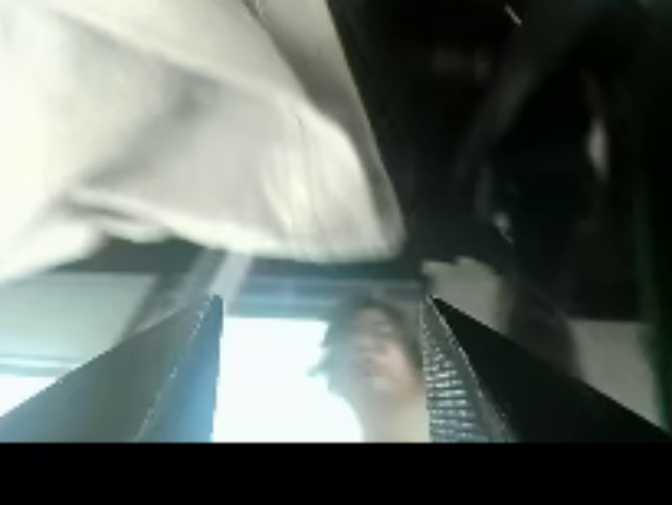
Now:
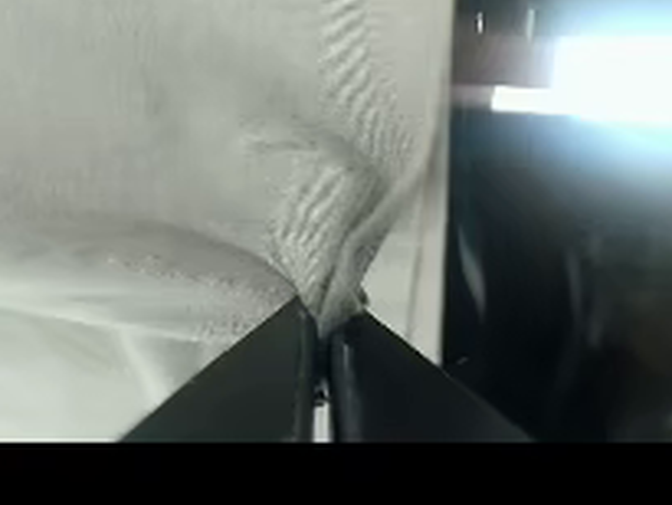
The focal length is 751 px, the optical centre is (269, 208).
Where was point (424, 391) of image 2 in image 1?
on the gripper
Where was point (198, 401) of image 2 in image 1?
on the gripper
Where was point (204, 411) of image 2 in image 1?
on the gripper
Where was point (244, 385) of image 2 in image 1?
on the gripper
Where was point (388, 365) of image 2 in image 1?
on the gripper
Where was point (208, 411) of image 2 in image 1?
on the gripper
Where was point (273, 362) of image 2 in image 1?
on the gripper
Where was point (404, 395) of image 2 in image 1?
on the gripper
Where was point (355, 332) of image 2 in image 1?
on the gripper
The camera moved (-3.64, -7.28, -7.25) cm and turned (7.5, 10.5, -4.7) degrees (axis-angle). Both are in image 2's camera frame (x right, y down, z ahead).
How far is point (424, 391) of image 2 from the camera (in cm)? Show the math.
In image 1: it moves with the camera, so can't triangulate
Estimated depth ≈ 11.3 cm
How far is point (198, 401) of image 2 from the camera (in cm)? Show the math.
In image 1: it moves with the camera, so can't triangulate
Estimated depth ≈ 11.0 cm
